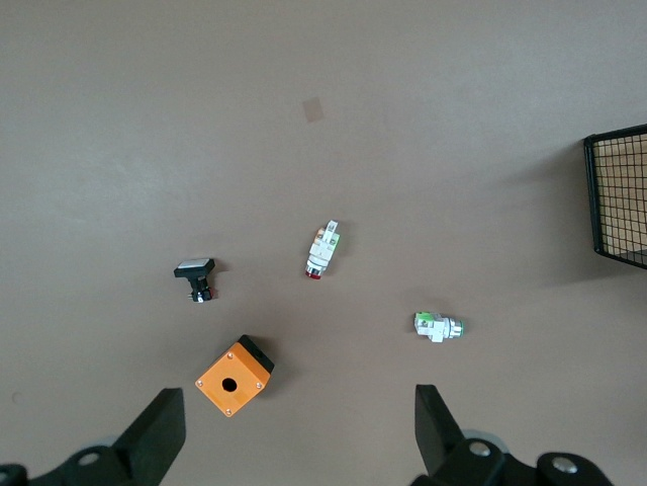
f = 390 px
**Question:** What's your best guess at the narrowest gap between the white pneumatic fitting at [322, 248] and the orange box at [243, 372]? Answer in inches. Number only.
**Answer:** 5.5

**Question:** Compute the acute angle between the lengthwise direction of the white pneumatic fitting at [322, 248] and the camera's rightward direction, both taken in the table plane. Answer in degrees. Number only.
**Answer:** 69

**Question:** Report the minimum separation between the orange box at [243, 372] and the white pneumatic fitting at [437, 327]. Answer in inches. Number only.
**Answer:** 8.5

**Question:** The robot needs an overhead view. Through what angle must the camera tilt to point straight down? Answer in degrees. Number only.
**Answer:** 12

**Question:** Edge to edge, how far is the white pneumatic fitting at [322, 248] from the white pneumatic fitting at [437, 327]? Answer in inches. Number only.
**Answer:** 5.6

